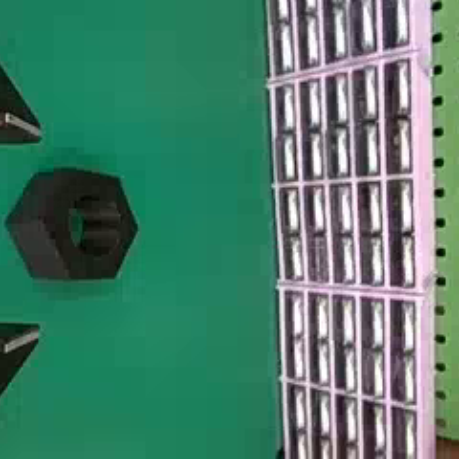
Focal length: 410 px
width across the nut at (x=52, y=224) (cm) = 10.2
